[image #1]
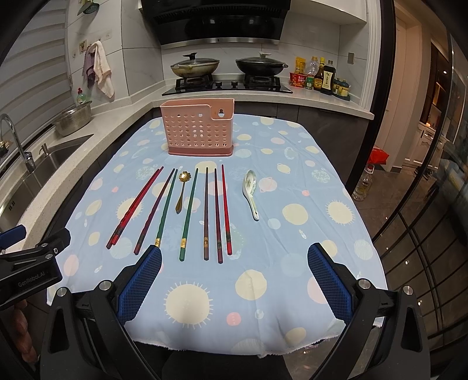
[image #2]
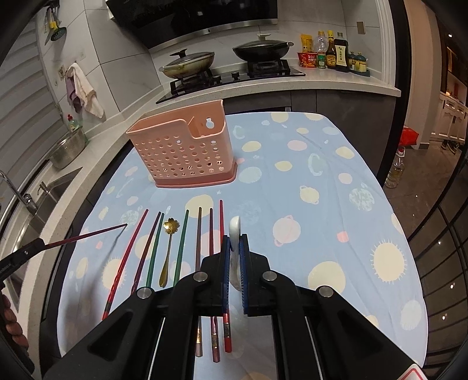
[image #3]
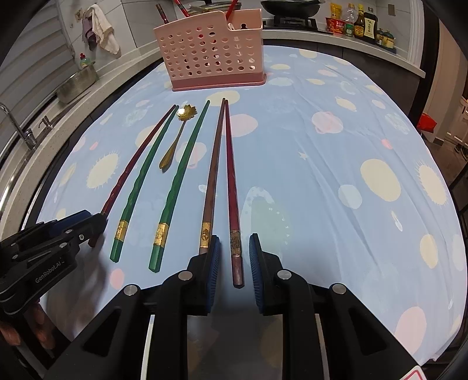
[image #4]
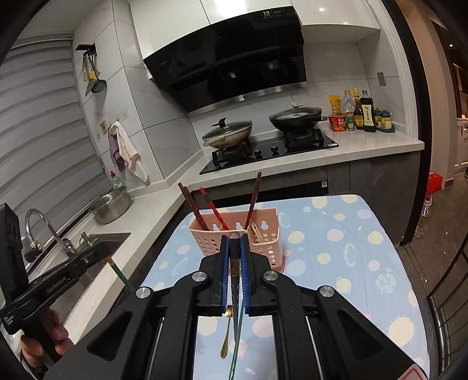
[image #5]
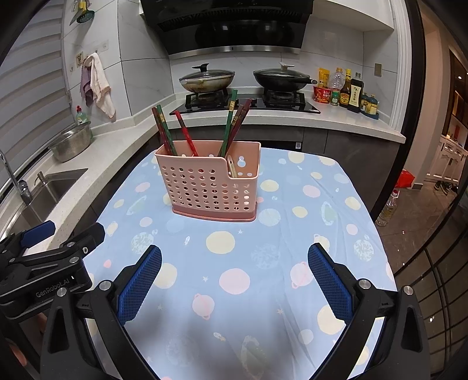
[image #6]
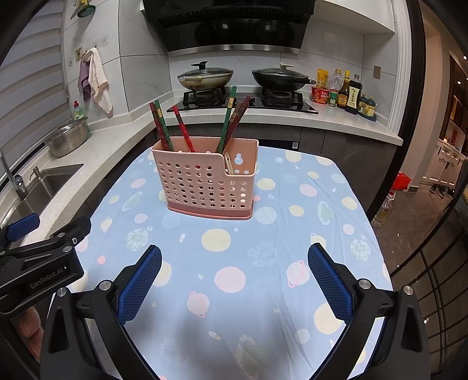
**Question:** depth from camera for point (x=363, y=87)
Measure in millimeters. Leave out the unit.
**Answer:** 918

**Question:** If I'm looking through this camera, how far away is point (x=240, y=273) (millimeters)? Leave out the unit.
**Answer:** 275

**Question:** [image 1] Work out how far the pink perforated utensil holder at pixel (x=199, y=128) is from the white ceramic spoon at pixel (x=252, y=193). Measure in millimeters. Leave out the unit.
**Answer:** 211

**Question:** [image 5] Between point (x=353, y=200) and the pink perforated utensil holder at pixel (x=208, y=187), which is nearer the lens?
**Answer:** pink perforated utensil holder at pixel (x=208, y=187)

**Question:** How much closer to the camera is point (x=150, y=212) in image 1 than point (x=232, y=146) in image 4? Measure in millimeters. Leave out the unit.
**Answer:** 752

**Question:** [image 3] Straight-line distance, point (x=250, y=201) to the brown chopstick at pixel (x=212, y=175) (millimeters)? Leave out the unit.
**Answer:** 45

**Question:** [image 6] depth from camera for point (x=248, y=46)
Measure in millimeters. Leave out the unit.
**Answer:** 869

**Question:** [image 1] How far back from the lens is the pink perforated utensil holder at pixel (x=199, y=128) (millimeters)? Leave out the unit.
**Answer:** 426

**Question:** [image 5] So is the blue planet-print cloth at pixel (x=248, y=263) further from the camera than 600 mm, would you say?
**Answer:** no

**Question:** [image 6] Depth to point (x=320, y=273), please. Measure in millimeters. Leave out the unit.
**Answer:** 87

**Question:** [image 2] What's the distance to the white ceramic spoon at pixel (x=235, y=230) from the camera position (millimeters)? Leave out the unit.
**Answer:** 115

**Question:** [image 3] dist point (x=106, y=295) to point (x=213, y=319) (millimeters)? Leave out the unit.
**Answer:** 98

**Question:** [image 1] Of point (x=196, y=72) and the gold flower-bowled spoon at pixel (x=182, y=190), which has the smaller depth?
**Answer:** gold flower-bowled spoon at pixel (x=182, y=190)

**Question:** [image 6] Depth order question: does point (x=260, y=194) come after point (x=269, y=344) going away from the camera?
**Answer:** yes

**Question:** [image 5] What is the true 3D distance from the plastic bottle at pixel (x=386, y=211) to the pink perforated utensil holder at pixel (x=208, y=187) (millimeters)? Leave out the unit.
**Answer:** 1491

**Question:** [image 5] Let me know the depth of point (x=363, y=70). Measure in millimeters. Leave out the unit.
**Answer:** 849

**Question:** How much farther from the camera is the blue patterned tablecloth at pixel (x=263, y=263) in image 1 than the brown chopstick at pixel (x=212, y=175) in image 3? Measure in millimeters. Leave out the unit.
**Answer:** 98

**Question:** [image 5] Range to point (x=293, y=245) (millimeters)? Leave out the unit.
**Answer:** 314

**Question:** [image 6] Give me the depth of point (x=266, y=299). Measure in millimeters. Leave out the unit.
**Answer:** 239

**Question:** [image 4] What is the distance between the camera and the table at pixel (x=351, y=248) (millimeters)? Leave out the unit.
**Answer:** 358

